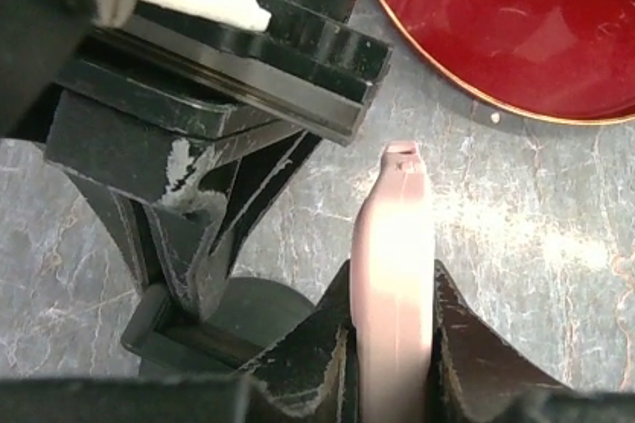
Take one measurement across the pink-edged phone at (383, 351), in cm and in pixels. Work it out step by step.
Physical size ~ 1.2 cm
Endpoints: (357, 351), (431, 352)
Size in pixels = sqrt((431 - 357)**2 + (352 - 351)**2) = 74 px
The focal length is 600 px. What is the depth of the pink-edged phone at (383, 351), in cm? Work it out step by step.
Depth = focal length * physical size / size in pixels = 600 * 1.2 / 74 = 9.7 cm
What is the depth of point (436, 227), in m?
0.39
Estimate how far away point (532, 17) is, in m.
0.42
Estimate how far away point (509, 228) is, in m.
0.40
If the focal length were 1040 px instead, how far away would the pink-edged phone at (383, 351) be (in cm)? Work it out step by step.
Depth = focal length * physical size / size in pixels = 1040 * 1.2 / 74 = 16.9 cm
